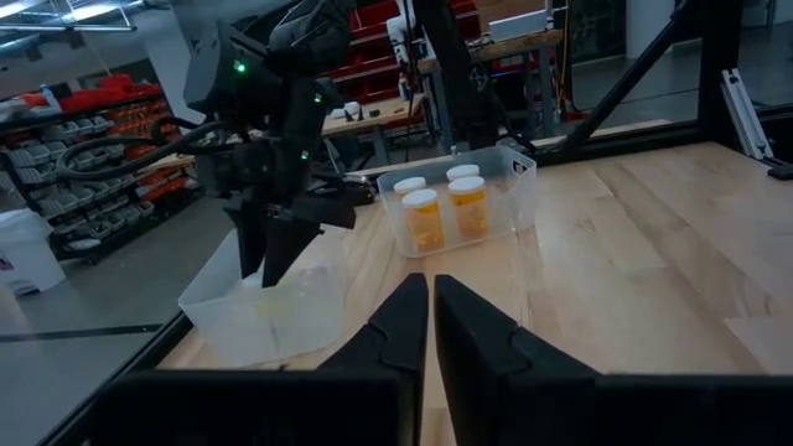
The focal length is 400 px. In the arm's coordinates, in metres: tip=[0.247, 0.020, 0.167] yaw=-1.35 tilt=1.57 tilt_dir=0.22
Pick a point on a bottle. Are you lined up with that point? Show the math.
Bottle: at (466, 187)
Going straight down, the gripper lands: below the picture
Error right in the picture ≈ 0.056 m
Error up in the picture ≈ 0.396 m
Picture right, in the arm's axes = (cos(yaw), sin(yaw)) = (cos(-1.35), sin(-1.35)) = (0.219, -0.976)
Picture up, in the arm's axes = (-sin(yaw), cos(yaw)) = (0.976, 0.219)
Move = error right × picture right + error up × picture up = 0.056 × (0.219, -0.976) + 0.396 × (0.976, 0.219) = (0.399, 0.032) m
Goal = tip + move = (0.247, 0.020) + (0.399, 0.032) = (0.646, 0.052) m
Length of the move = √(0.399² + 0.032²) = 0.400 m
Lined up (within 0.02 m)? 0.400 ≥ 0.02, so no
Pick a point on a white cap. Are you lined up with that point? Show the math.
White cap: at (419, 198)
Going straight down, the gripper lands: below the picture
Error right in the picture ≈ -0.004 m
Error up in the picture ≈ 0.393 m
Picture right, in the arm's axes = (cos(yaw), sin(yaw)) = (cos(-1.35), sin(-1.35)) = (0.219, -0.976)
Picture up, in the arm's axes = (-sin(yaw), cos(yaw)) = (0.976, 0.219)
Move = error right × picture right + error up × picture up = -0.004 × (0.219, -0.976) + 0.393 × (0.976, 0.219) = (0.383, 0.090) m
Goal = tip + move = (0.247, 0.020) + (0.383, 0.090) = (0.630, 0.110) m
Length of the move = √(0.383² + 0.090²) = 0.393 m
Lined up (within 0.02 m)? 0.393 ≥ 0.02, so no
